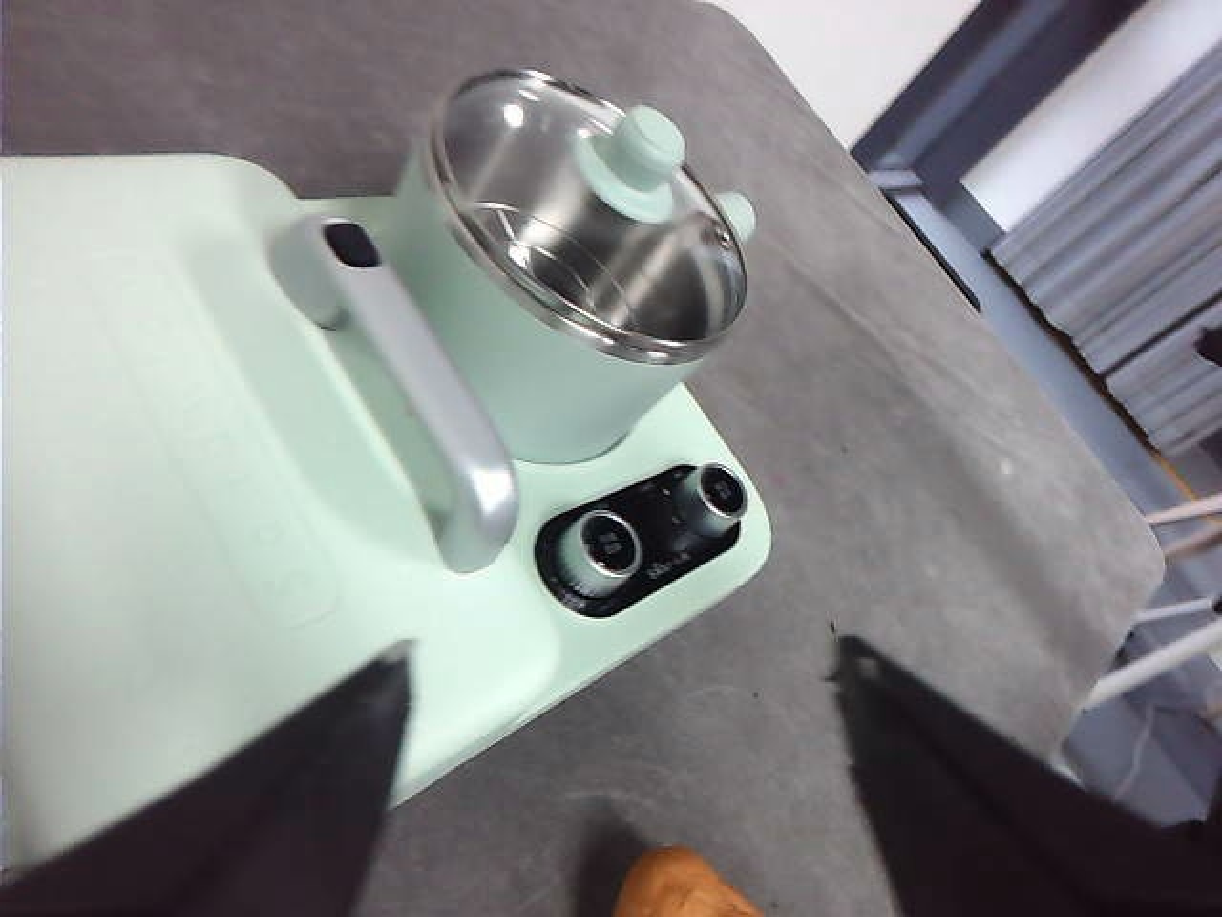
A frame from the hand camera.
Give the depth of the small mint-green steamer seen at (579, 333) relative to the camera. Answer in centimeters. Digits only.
33.1
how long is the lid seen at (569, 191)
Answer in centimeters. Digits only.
15.2
